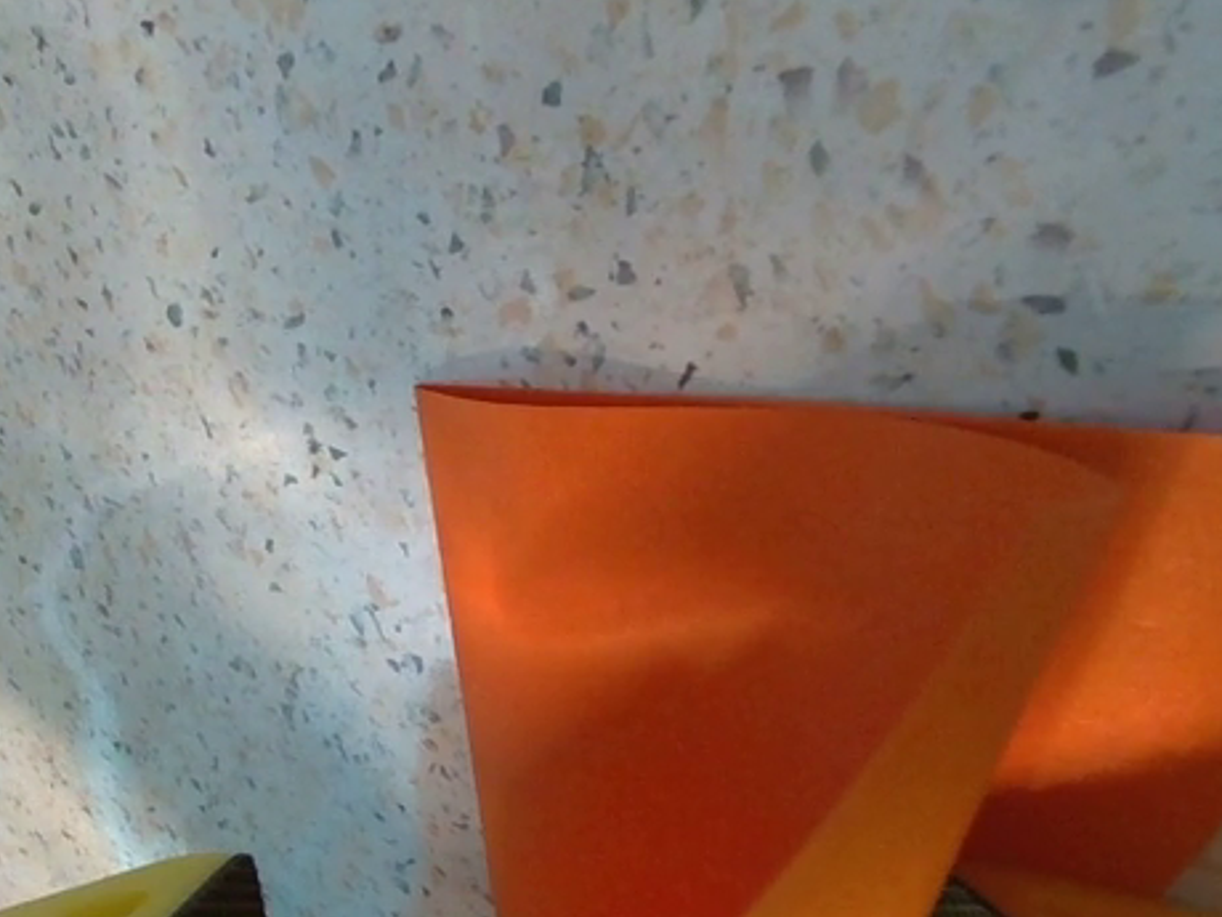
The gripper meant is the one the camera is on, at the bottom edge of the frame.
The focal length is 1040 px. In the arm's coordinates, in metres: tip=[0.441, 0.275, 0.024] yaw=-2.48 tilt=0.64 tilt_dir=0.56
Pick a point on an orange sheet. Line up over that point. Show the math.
Orange sheet: at (710, 599)
Spot straight below the gripper: (663, 831)
Offset right in the image: about 0.004 m
Offset up in the image: about 0.028 m
Image right, in the arm's axes = (cos(yaw), sin(yaw)) = (cos(-2.48), sin(-2.48)) = (-0.789, -0.614)
Image up, in the arm's axes = (-sin(yaw), cos(yaw)) = (0.614, -0.789)
Move = offset right * image right + offset up * image up = 0.004 * (-0.789, -0.614) + 0.028 * (0.614, -0.789) = (0.014, -0.025) m
New position = tip + move = (0.441, 0.275) + (0.014, -0.025) = (0.455, 0.250) m
Distance to move = sqrt(0.014^2 + (-0.025)^2) = 0.029 m
Lined up before moving (within 0.02 m)? 0.029 >= 0.02, so no
